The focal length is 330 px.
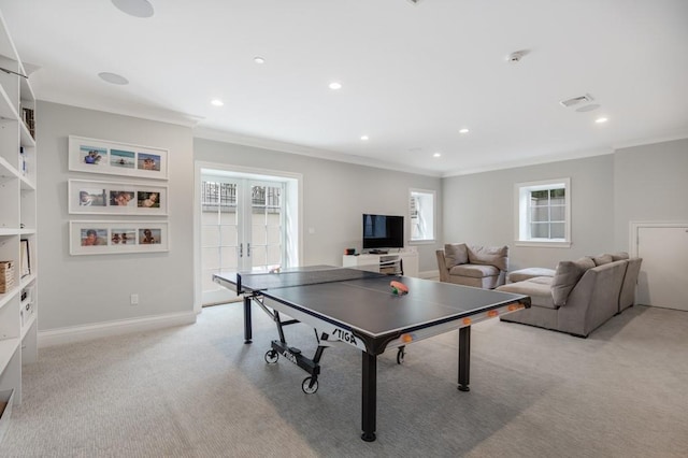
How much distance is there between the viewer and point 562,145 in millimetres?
5574

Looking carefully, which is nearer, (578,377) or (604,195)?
(578,377)

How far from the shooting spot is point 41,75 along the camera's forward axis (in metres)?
3.01

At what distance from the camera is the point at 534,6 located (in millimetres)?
2072

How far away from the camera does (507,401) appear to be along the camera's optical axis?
7.53ft

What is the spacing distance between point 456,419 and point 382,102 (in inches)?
122

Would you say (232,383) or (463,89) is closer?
(232,383)

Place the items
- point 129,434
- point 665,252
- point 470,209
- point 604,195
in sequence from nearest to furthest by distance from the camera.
point 129,434 → point 665,252 → point 604,195 → point 470,209

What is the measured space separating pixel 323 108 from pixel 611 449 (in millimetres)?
3724

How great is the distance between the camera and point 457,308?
2.01 m

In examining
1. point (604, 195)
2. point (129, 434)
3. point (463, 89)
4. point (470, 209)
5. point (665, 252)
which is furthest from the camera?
point (470, 209)

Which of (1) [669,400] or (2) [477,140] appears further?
(2) [477,140]

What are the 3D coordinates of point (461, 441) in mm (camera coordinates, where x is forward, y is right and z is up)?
(1874, 664, -1197)

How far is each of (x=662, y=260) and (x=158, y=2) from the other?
679 centimetres

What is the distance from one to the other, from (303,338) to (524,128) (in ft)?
13.2

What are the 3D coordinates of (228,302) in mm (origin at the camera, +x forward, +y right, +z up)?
(5266, -1831, -1167)

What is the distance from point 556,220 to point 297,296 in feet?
20.2

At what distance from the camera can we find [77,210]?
138 inches

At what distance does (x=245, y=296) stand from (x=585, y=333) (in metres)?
3.55

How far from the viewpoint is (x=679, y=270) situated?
479 cm

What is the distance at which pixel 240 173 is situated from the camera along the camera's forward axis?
5.14 meters

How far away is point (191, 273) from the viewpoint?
13.9 feet

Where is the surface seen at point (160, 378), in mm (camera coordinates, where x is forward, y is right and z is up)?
(2674, -1475, -1207)
